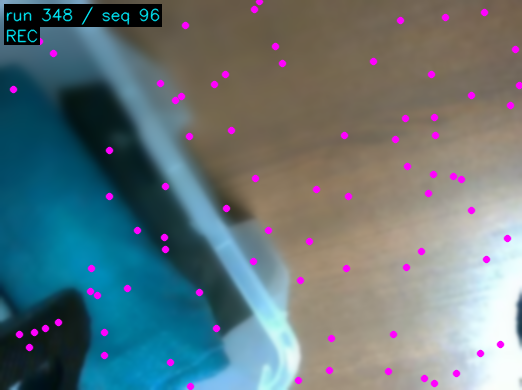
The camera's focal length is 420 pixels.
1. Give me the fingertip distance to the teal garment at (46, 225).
209 millimetres
